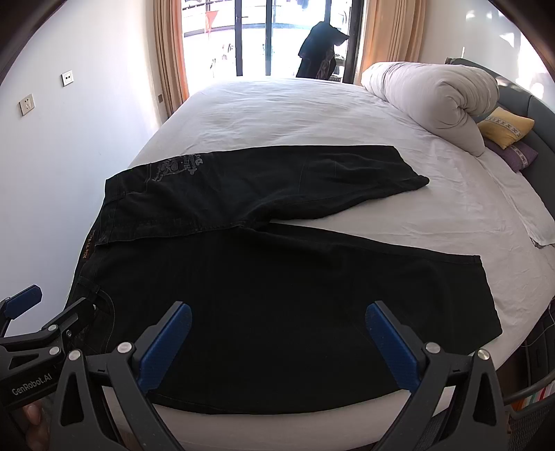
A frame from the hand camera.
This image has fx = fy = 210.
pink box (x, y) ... Pink box not found.
the spot at <420, 154> camera depth ... 54.6 cm.
the spot at <141, 206>–the spot at <415, 166> distance ... 66.8 cm.
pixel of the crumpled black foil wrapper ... Can't see any crumpled black foil wrapper.
